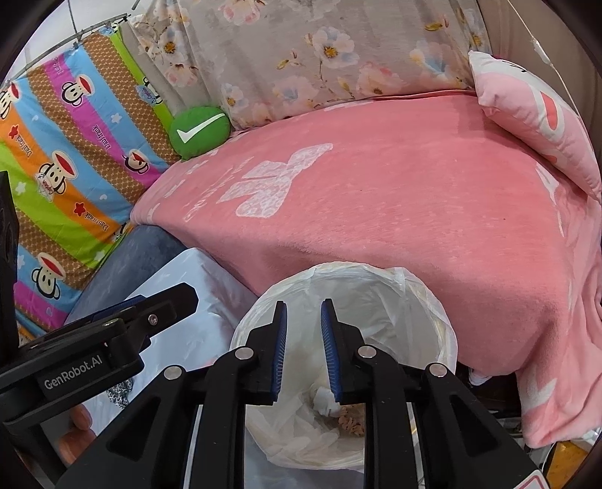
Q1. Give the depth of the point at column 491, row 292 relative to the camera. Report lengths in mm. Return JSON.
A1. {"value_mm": 190}

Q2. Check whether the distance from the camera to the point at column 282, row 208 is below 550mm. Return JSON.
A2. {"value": true}

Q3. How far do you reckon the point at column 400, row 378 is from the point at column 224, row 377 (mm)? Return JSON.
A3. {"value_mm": 58}

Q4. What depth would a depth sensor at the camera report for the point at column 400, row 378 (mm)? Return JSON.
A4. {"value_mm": 64}

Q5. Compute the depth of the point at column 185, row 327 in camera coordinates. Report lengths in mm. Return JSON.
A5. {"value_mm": 352}

